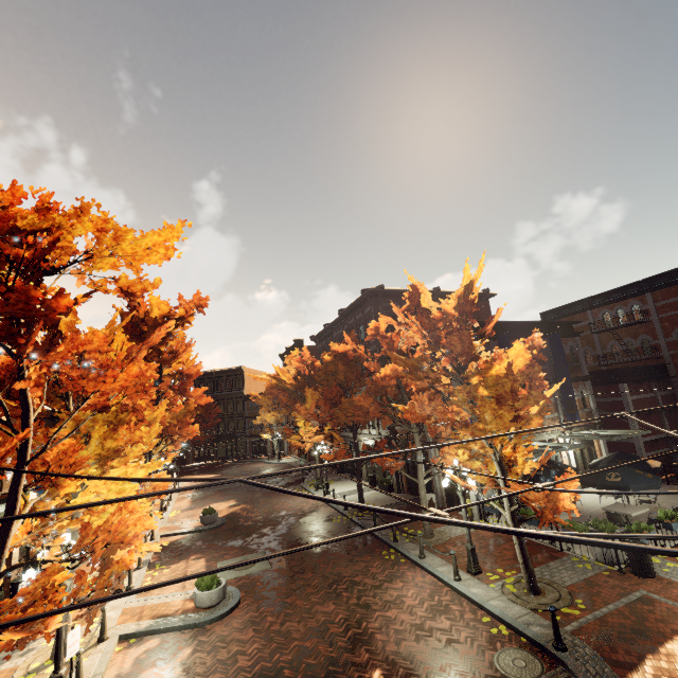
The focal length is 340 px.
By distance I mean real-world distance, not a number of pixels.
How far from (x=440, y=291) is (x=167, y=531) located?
2430 centimetres

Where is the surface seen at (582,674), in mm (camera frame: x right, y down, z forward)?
(5088, 7016, 7094)

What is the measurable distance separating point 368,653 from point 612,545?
1003 cm

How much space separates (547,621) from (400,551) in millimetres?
5944

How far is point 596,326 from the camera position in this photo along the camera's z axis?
26.7m

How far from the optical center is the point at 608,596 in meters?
9.55

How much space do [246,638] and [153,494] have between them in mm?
10592

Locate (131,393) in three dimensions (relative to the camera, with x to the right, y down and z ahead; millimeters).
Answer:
(-4219, 1111, 6906)

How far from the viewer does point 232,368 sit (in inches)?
2189

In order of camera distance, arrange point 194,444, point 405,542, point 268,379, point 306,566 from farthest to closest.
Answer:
point 194,444, point 268,379, point 405,542, point 306,566

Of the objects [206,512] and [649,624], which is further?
[206,512]

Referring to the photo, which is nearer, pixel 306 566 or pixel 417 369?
pixel 417 369

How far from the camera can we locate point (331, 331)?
34.4 metres

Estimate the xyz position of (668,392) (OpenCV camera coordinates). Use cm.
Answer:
(2172, 352, 2231)

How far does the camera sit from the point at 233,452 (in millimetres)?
54844

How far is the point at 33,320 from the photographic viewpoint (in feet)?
15.8

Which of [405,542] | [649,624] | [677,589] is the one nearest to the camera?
[649,624]

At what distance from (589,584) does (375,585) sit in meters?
6.57

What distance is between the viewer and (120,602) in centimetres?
1214

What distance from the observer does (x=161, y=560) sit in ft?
52.1

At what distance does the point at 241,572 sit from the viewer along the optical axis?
13.8 metres

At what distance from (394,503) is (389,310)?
13.1 meters

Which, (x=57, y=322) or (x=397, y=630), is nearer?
(x=397, y=630)
